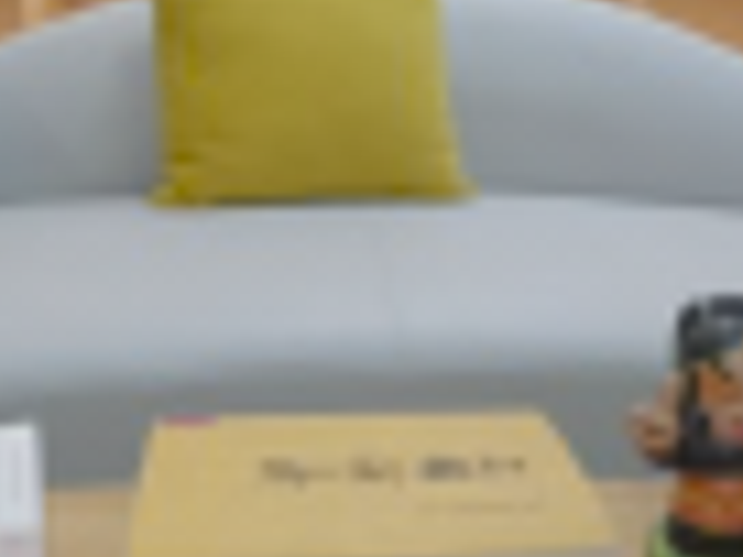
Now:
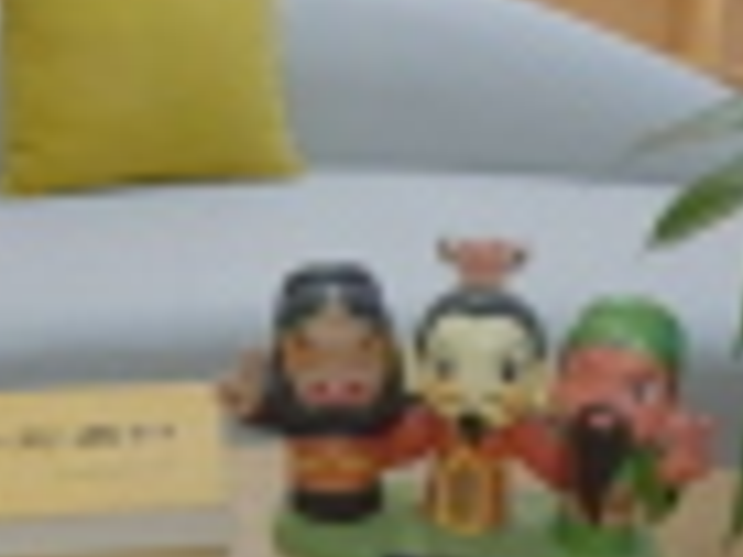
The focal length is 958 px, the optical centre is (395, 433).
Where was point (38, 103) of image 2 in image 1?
[202, 112]
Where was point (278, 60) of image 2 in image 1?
[448, 78]
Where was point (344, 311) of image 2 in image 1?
out of view
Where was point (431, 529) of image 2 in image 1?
out of view
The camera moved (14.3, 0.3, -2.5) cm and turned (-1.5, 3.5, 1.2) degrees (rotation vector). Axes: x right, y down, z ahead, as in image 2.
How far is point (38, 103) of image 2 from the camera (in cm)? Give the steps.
In image 1: (202, 112)
Lens distortion: too large to triangulate
Depth ≈ 112.7 cm
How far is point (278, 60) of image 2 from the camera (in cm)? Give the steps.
In image 1: (448, 78)
Lens distortion: too large to triangulate
Depth ≈ 122.3 cm
